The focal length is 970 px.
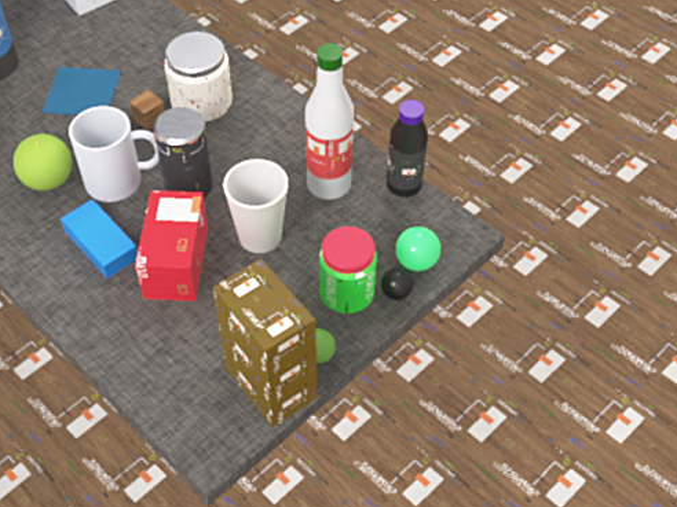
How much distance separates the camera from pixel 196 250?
1.195 meters

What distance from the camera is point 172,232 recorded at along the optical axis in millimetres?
1186

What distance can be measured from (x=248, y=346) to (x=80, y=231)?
0.351 metres

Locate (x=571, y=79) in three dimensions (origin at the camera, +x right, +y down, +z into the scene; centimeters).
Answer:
(62.6, -47.1, 270.2)

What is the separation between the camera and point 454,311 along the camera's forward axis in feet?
7.353

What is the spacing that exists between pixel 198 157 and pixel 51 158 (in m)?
0.202

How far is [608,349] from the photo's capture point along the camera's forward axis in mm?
2186

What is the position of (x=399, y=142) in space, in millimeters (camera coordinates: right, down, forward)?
(76, -140, 1241)

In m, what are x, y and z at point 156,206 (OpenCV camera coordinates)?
(-0.229, -0.059, 1.211)

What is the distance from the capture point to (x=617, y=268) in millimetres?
2320

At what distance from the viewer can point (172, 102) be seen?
4.560 ft

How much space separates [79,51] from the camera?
1490 millimetres

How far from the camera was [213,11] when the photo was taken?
9.410 feet

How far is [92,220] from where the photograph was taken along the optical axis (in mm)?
1255

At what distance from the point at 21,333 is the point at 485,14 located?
159.0 cm
